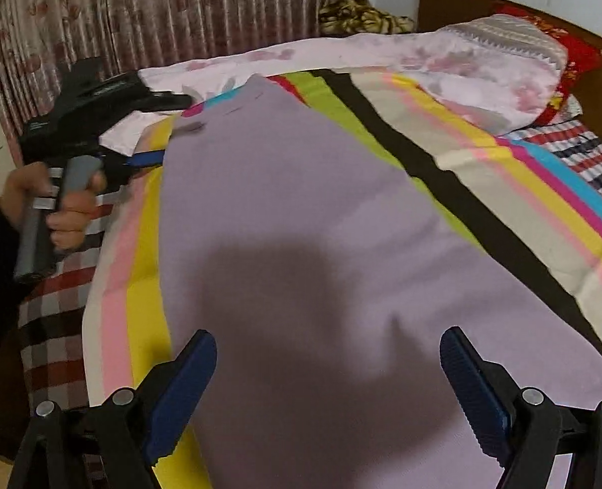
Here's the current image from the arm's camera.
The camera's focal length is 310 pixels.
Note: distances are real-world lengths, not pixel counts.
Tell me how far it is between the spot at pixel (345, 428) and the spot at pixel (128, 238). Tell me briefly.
About 23.3 centimeters.
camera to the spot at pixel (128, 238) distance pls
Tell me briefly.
It's roughly 24.8 centimeters from the lens.
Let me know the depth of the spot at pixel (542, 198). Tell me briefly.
The camera is 25.0 centimeters from the spot at pixel (542, 198).
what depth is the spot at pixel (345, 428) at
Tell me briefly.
Somewhere near 12.2 centimeters.
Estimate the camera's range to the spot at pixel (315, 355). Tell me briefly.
Somewhere near 14.8 centimeters.
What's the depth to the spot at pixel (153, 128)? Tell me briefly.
44.4 centimeters, roughly.
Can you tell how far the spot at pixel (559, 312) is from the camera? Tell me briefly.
About 16.0 centimeters from the camera.
